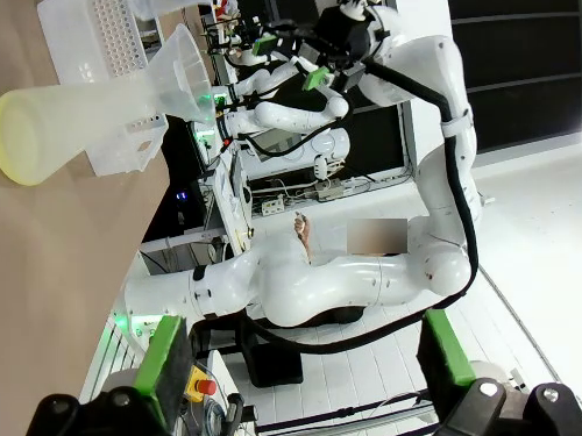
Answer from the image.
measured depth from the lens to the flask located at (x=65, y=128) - 1.2ft
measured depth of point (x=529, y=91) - 15.1ft
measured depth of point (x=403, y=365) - 9.2ft
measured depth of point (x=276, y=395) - 9.2ft
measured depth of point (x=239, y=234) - 7.3ft
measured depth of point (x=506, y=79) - 14.8ft
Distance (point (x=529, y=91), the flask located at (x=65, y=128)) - 18.2ft
